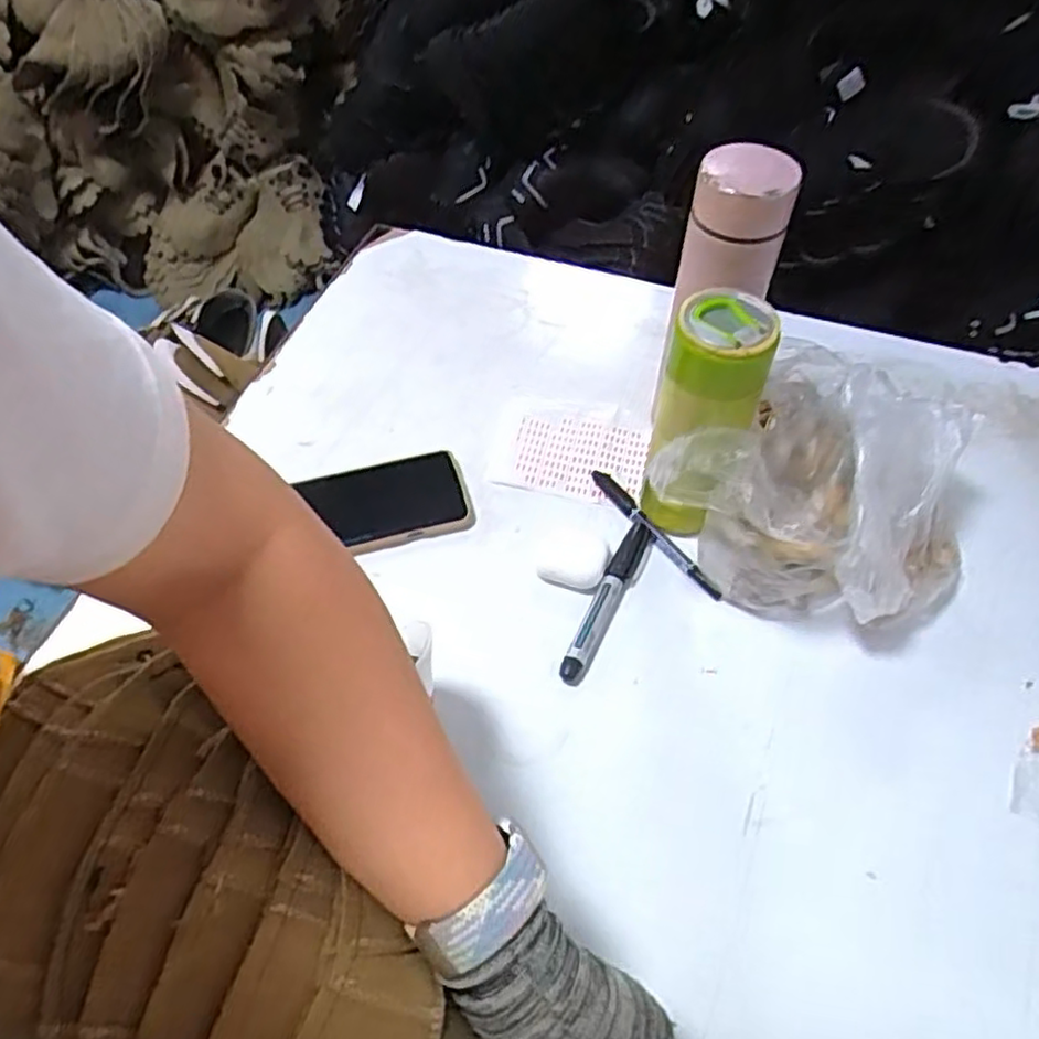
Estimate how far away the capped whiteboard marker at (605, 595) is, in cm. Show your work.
Opposite edges: (645, 529), (563, 682)
True size across the line of sight ≈ 12.5 cm
Size in the image = √((645 - 563)² + (682 - 529)²) = 174 px
Focal length ≈ 780 px
Distance = focal length · true size / size in the image = 780 · 12.5 / 174 = 56.0 cm
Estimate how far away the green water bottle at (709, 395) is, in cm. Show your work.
Opposite edges: (742, 292), (665, 531)
True size across the line of sight ≈ 17.5 cm
Size in the image = √((742 - 665)² + (531 - 292)²) = 251 px
Distance = focal length · true size / size in the image = 780 · 17.5 / 251 = 54.4 cm
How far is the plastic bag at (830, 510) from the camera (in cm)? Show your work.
Opposite edges: (648, 482), (955, 482)
True size across the line of sight ≈ 21.9 cm
Size in the image = 955 - 648 = 307 px
Distance = focal length · true size / size in the image = 780 · 21.9 / 307 = 55.6 cm
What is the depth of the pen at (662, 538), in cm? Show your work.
Opposite edges: (593, 471), (721, 600)
True size across the line of sight ≈ 14.0 cm
Size in the image = √((721 - 593)² + (600 - 471)²) = 182 px
Distance = focal length · true size / size in the image = 780 · 14.0 / 182 = 60.0 cm
